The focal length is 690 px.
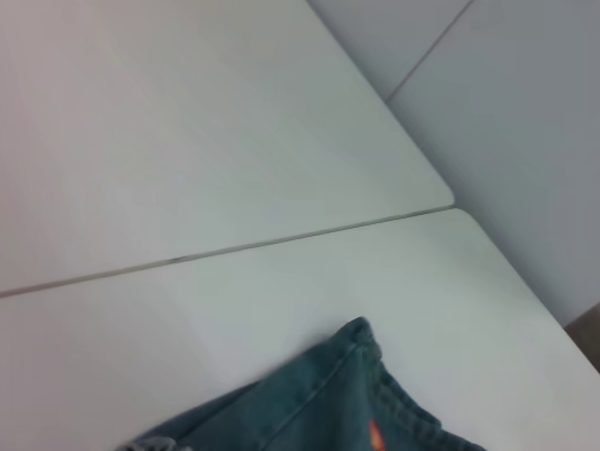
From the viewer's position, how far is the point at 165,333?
489mm

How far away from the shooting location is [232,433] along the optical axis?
445 mm

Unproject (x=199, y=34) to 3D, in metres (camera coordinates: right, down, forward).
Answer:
(-0.112, -0.213, 0.793)

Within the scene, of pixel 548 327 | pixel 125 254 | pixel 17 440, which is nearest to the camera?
pixel 17 440

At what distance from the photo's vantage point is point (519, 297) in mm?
817

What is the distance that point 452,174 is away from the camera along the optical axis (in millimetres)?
917

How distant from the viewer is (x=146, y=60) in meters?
0.70

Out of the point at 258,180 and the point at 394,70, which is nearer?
the point at 258,180

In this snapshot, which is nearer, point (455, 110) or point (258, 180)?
point (258, 180)

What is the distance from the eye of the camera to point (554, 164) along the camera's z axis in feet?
2.69

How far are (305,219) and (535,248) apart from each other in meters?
0.34

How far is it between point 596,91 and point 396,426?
46.6 cm

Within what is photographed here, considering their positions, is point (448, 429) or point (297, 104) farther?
point (297, 104)

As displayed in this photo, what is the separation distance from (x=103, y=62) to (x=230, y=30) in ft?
0.74

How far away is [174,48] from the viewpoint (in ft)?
2.44

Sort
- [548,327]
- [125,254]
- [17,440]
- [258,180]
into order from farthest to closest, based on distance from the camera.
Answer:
[548,327] → [258,180] → [125,254] → [17,440]

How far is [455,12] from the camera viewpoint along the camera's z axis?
882mm

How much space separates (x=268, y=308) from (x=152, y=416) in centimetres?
15.3

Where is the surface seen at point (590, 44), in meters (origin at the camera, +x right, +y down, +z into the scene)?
(0.321, -0.201, 0.777)

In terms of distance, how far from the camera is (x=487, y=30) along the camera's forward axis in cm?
85.6

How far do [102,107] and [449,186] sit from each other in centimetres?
48.3

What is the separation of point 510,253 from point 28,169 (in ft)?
1.94

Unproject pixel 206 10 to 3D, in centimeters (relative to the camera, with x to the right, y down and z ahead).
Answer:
(-11.1, -25.4, 83.9)
